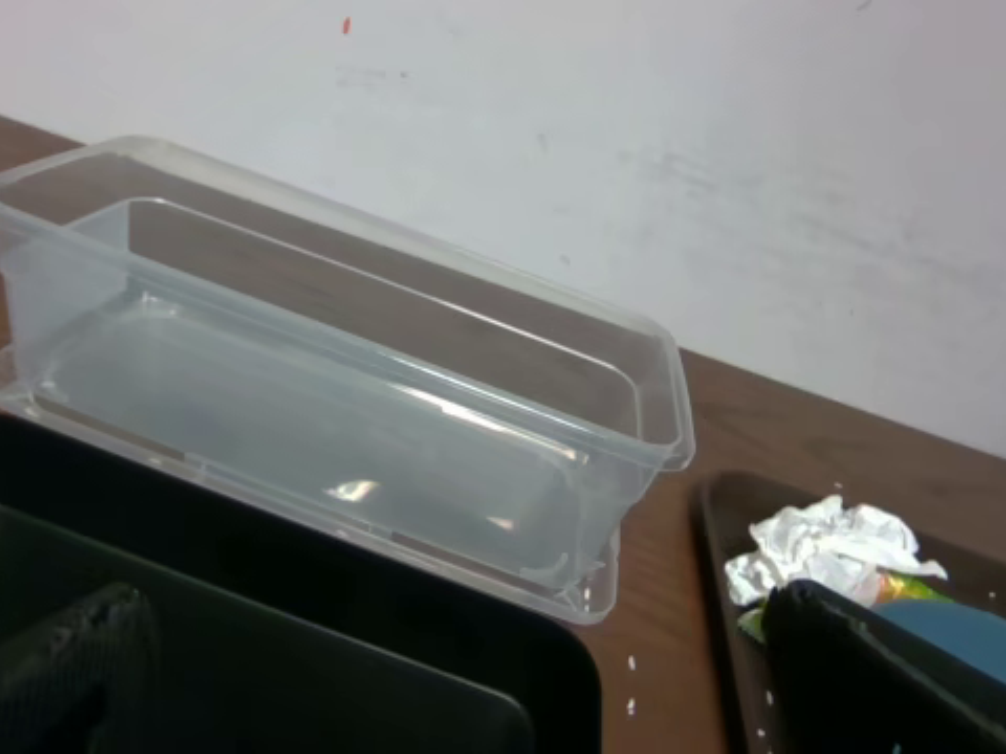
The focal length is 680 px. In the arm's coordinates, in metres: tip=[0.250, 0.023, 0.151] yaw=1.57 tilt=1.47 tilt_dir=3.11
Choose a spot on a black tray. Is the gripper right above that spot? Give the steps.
Black tray: pixel (334, 652)
Going straight down, the gripper lands: below the image
Gap right in the image ≈ 0.001 m
Gap up in the image ≈ 0.108 m
Image right, in the arm's axes = (cos(yaw), sin(yaw)) = (cos(1.57), sin(1.57)) = (0.001, 1.000)
Image up, in the arm's axes = (-sin(yaw), cos(yaw)) = (-1.000, 0.001)
Move = gap right * image right + gap up * image up = 0.001 * (0.001, 1.000) + 0.108 * (-1.000, 0.001) = (-0.108, 0.001) m
New position = tip + move = (0.250, 0.023) + (-0.108, 0.001) = (0.142, 0.024) m
Distance to move = sqrt((-0.108)^2 + 0.001^2) = 0.108 m
Lined up (within 0.02 m)? 0.108 >= 0.02, so no
